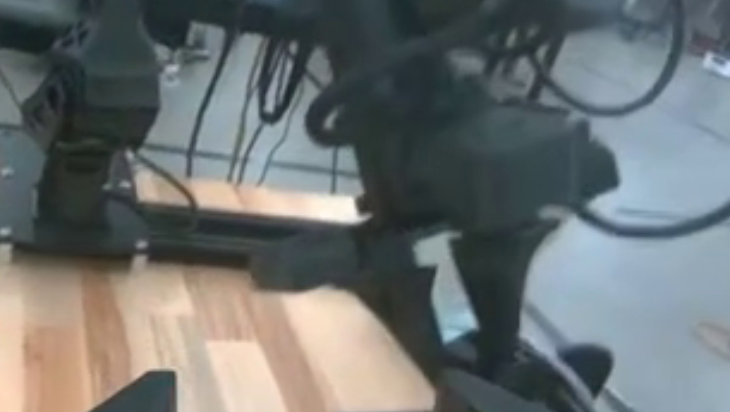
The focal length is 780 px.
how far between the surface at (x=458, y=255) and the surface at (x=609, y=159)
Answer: distance from the surface at (x=458, y=255) to the surface at (x=609, y=159) is roughly 8.4 cm
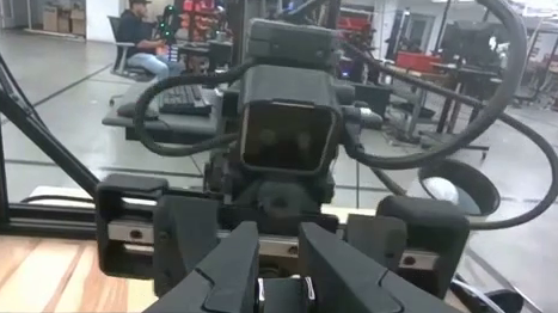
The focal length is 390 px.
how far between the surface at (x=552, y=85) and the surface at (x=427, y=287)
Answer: distance from the surface at (x=552, y=85) to the surface at (x=427, y=287) is roughly 596.6 cm
